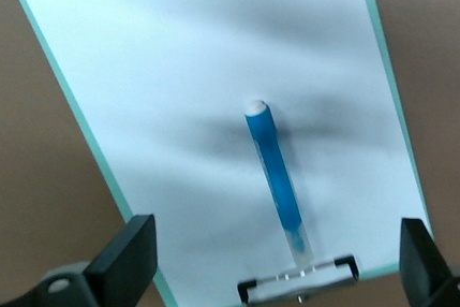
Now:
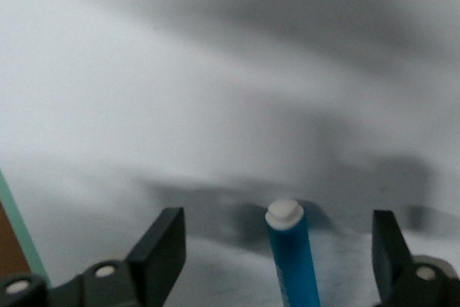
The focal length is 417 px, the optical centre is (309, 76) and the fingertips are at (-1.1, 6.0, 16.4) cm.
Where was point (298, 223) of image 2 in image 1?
[263, 112]
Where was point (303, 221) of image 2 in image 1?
[268, 111]
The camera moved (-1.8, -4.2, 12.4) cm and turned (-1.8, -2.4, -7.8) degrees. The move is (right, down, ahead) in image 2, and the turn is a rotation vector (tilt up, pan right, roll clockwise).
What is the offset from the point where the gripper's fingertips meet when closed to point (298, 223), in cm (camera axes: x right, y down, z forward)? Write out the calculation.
In image 1: (263, 112)
Lens distortion: small
Without the rotation = (263, 112) rotated by (1.8, 2.4, 7.8) degrees = (277, 93)
Shift in y = 93 - 223 = -130 px
Pixels from centre = 93 - 76 = 17 px
Depth = (focal length * move down - pixels from centre * move ahead) / shift = (417 * (-4.2) - 17 * 12.4) / (-130) = (-1751.4 - 210.8) / (-130) = -1962.2 / (-130) = 15.1 cm
Right of the camera = (x - centre x) * depth / focal length = (298 - 309) * 15.1 / 417 = -0.4 cm
Down from the camera = (y - centre y) * depth / focal length = (223 - 76) * 15.1 / 417 = 5.3 cm
From the fingertips = (right, down, depth) - fingertips = (-0.4, 5.3, 15.1) - (-1.1, 6.0, 16.4) = (0.7, -0.7, -1.3) cm
Would closing now pinch that exact spot? yes
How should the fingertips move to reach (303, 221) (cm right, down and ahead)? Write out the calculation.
In image 1: (268, 111)
Lens distortion: small
Without the rotation = (268, 111) rotated by (1.8, 2.4, 7.8) degrees = (282, 93)
Shift in y = 93 - 221 = -128 px
Pixels from centre = 93 - 76 = 17 px
Depth = (focal length * move down - pixels from centre * move ahead) / shift = (417 * (-4.2) - 17 * 12.4) / (-128) = (-1751.4 - 210.8) / (-128) = -1962.2 / (-128) = 15.3 cm
Right of the camera = (x - centre x) * depth / focal length = (303 - 309) * 15.3 / 417 = -0.2 cm
Down from the camera = (y - centre y) * depth / focal length = (221 - 76) * 15.3 / 417 = 5.3 cm
From the fingertips = (right, down, depth) - fingertips = (-0.2, 5.3, 15.3) - (-1.1, 6.0, 16.4) = (0.9, -0.7, -1.1) cm
Would closing now pinch that exact spot? yes
